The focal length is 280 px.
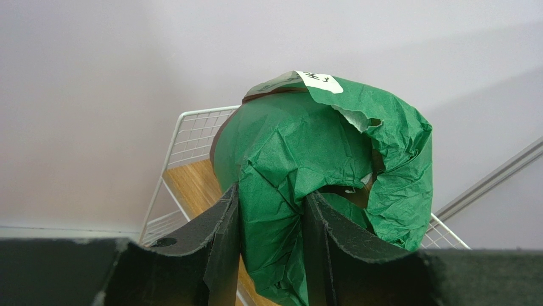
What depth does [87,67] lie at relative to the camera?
1.167 ft

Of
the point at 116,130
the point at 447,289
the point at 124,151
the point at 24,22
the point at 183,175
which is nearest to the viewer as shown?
the point at 447,289

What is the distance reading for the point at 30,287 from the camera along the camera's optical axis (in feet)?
0.099

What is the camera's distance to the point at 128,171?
19.42 inches

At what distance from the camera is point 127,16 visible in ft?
1.068

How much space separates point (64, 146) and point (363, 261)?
1.702ft

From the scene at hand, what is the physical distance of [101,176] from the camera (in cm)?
49.0

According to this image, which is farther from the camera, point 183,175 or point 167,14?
point 167,14

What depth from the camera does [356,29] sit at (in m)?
0.399

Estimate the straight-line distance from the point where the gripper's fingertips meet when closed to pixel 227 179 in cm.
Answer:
2.6

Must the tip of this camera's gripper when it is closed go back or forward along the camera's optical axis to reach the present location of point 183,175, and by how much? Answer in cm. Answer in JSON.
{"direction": "forward", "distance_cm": 11.1}

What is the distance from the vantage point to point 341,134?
129 millimetres

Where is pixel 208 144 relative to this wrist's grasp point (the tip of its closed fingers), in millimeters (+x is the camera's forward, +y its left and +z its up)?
(126, 66, 30)

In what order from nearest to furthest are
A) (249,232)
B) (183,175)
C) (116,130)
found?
(249,232)
(183,175)
(116,130)

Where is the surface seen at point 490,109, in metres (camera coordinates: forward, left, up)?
(0.576, -0.456, 0.098)

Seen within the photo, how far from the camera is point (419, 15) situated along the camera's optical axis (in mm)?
404

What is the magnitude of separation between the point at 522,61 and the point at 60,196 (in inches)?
35.05

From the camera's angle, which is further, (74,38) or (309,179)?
(74,38)

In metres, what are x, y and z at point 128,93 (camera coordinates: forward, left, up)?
(0.391, 0.210, 0.089)

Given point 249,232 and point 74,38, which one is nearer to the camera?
point 249,232

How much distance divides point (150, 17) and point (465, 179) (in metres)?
0.840

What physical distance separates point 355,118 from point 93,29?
13.91 inches

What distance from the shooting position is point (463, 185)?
2.574 feet

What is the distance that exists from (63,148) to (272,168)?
0.462m

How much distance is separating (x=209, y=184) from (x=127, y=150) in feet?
0.889

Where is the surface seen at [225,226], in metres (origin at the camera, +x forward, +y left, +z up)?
(0.088, 0.016, -0.023)

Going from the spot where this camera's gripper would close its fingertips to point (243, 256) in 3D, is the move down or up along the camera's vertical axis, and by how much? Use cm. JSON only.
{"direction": "down", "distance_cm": 2.6}
